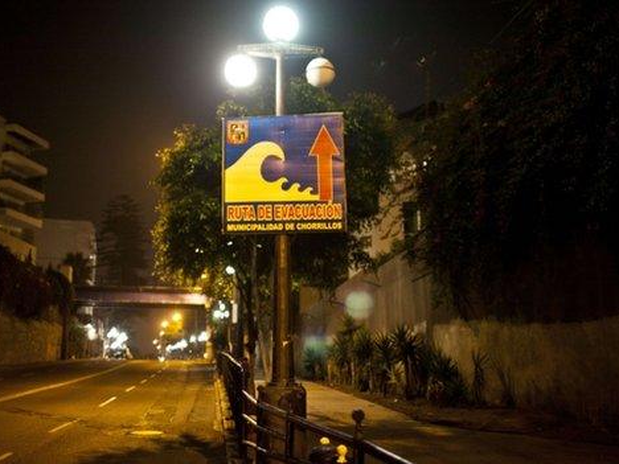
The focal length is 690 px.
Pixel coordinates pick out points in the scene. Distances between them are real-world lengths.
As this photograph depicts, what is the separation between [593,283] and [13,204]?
70.5 metres

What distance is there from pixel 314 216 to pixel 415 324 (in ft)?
39.5

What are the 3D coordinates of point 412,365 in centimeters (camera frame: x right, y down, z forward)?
(259, 337, 1735)

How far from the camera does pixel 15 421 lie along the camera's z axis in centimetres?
1396

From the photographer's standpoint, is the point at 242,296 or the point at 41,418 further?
the point at 242,296

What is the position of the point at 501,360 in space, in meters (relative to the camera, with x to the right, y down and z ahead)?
(4.11, 2.74, 14.68)

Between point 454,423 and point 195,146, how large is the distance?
11.7m

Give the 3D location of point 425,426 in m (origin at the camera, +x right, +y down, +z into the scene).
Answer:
(2.17, 3.64, 12.87)

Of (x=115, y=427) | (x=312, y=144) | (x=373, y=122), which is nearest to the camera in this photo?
(x=312, y=144)

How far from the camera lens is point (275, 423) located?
798cm

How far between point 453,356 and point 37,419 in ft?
32.1

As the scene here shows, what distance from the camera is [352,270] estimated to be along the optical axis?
1383 inches

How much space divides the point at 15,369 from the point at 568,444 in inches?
1455

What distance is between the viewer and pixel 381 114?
827 inches

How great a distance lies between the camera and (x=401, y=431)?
1215cm

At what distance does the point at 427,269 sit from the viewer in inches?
696

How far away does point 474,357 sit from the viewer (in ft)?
51.3

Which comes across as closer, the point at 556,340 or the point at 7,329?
the point at 556,340

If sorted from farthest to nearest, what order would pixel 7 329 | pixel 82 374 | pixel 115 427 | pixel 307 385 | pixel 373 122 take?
pixel 7 329 → pixel 82 374 → pixel 307 385 → pixel 373 122 → pixel 115 427

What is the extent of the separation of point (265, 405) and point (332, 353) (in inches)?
700

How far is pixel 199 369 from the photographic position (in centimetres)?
4431

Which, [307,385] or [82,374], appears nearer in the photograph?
[307,385]

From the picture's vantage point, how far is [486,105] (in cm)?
1360
